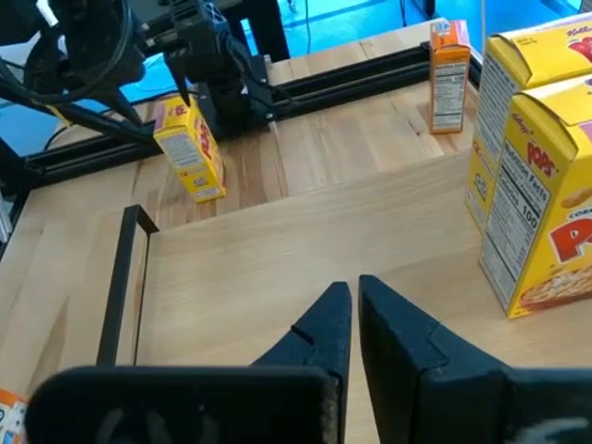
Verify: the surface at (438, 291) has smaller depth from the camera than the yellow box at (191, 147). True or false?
True.

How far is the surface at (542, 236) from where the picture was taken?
~0.166 m.

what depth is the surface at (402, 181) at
~0.307 m.

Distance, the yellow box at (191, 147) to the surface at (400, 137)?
~0.281 m.

